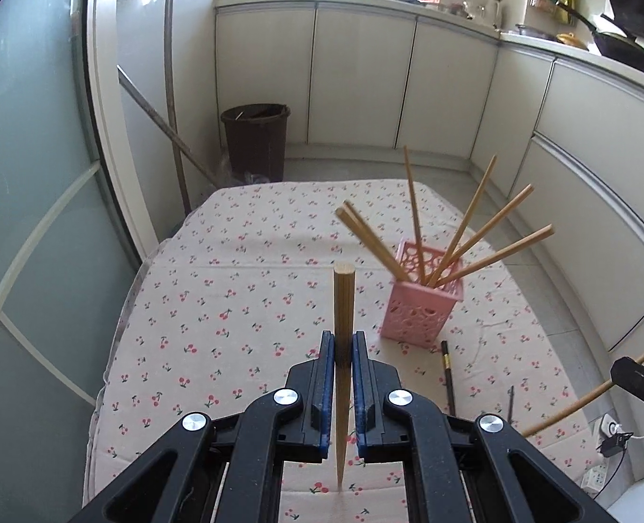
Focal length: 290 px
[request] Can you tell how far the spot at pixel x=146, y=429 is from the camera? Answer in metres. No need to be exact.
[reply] Its depth is about 0.24 m.
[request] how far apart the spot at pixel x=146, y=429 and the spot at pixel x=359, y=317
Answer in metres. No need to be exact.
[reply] It comes to 0.30 m.
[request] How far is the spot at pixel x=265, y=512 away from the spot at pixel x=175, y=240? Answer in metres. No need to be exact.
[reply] roughly 0.51 m
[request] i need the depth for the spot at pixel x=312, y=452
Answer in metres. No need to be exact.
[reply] I'd say 0.06 m.
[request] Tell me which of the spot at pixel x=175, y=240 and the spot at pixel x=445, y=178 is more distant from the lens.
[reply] The spot at pixel x=445, y=178, by depth.
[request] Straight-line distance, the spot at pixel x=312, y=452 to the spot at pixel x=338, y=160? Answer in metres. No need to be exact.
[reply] Around 1.36 m, point to point.
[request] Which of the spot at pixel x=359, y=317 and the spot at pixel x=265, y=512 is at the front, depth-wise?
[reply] The spot at pixel x=265, y=512 is closer.
